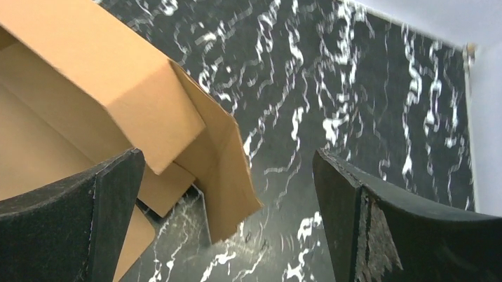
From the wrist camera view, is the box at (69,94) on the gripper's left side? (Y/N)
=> Y
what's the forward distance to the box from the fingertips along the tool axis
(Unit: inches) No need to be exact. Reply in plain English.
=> Still 7 inches.
